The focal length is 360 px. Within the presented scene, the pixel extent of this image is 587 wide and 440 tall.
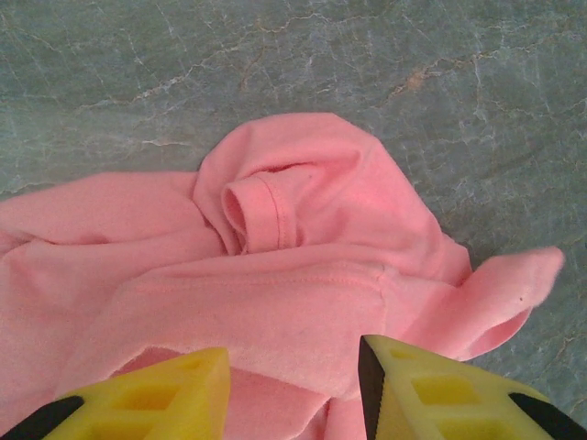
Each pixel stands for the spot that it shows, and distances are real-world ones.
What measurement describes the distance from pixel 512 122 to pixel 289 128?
8.09 inches

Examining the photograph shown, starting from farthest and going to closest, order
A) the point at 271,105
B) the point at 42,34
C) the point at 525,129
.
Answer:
the point at 525,129, the point at 271,105, the point at 42,34

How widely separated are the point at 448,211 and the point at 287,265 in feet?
0.527

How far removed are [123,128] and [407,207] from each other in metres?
0.173

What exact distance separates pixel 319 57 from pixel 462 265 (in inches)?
6.77

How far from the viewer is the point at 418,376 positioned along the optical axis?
0.221 feet

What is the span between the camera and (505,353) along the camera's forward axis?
0.300m

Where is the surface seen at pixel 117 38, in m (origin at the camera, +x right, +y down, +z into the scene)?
(-0.087, -0.093, 0.182)

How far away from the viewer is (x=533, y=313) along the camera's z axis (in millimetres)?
311

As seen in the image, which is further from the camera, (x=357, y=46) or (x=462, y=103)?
(x=462, y=103)

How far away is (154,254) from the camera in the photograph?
0.593 feet

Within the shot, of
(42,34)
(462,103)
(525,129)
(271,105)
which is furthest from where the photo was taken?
(525,129)

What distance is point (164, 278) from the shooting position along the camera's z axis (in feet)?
0.533

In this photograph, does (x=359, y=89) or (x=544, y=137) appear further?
(x=544, y=137)

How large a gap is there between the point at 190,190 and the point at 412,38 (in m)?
0.187

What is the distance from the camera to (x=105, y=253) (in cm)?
17.4

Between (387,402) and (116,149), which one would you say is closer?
(387,402)

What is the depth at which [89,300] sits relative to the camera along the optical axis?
0.172 m

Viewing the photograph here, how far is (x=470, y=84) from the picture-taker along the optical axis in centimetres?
27.2

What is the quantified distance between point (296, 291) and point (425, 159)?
0.162 metres

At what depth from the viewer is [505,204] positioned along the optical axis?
0.292 metres

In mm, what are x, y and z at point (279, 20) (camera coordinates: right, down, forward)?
(-6, -119, 213)

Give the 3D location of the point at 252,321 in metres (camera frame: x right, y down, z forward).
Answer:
(-0.014, 0.039, 0.142)
